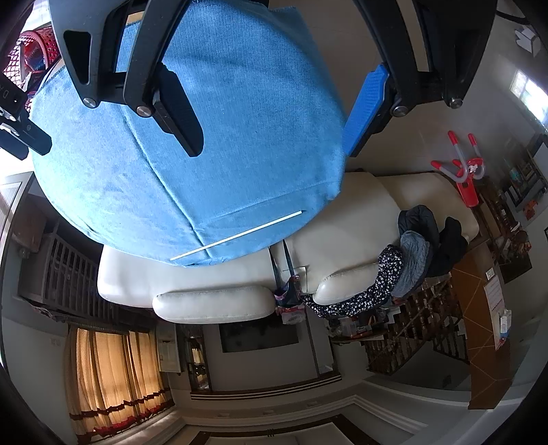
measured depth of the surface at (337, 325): 334 cm
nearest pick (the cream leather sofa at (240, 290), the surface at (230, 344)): The cream leather sofa at (240, 290)
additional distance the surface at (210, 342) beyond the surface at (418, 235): 299 cm
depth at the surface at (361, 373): 343 cm
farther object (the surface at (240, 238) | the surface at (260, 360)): The surface at (260, 360)
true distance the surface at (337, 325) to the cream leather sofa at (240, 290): 341 cm
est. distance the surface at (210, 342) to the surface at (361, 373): 355 cm
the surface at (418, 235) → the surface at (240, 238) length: 81 cm
